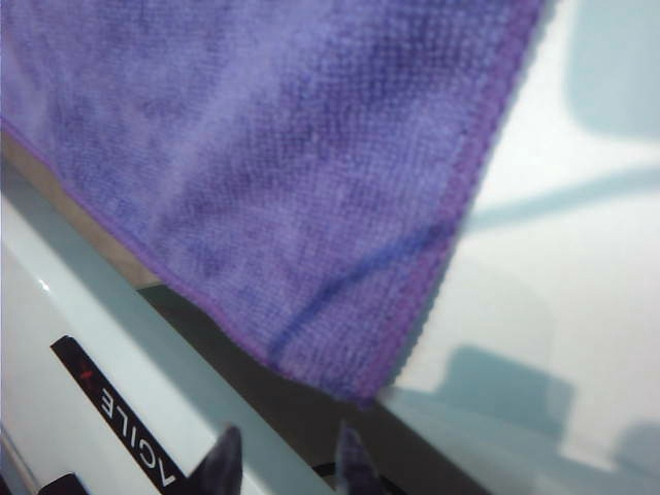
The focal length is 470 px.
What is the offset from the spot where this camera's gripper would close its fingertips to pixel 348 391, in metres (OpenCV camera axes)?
(0.012, -0.002, 0.019)

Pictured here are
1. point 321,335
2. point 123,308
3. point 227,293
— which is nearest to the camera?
point 321,335

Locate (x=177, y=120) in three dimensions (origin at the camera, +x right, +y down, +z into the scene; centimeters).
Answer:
(-4.7, -3.7, 14.0)

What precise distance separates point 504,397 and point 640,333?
28mm

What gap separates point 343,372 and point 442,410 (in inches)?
1.00

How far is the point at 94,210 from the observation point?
0.584ft

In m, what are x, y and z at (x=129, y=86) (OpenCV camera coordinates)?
(-0.067, -0.052, 0.152)

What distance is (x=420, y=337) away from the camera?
10.3cm

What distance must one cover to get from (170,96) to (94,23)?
0.153 feet

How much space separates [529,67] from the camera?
0.076 metres

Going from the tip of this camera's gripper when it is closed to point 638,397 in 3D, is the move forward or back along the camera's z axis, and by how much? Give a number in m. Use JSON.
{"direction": "back", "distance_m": 0.018}

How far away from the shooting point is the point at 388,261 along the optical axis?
102 millimetres

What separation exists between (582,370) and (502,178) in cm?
3.6

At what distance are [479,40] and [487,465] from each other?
3.27 inches

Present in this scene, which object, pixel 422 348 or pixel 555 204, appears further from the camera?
pixel 422 348

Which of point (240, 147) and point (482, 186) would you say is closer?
point (482, 186)

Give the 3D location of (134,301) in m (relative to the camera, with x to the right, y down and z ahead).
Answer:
(-0.097, 0.027, 0.227)

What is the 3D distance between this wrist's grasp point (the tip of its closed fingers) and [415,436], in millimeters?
32

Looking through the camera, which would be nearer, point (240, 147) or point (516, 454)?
point (516, 454)

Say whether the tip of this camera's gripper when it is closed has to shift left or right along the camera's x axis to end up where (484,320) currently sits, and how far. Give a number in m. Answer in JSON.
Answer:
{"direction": "right", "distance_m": 0.038}

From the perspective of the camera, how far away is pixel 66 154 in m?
0.186

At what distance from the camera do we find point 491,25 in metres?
0.077

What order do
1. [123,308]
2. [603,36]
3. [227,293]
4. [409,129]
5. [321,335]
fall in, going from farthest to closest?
[123,308], [227,293], [321,335], [409,129], [603,36]

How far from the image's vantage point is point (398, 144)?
0.309 ft

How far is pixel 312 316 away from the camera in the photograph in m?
0.120

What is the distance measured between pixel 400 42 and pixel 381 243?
40 millimetres

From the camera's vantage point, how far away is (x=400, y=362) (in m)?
0.109
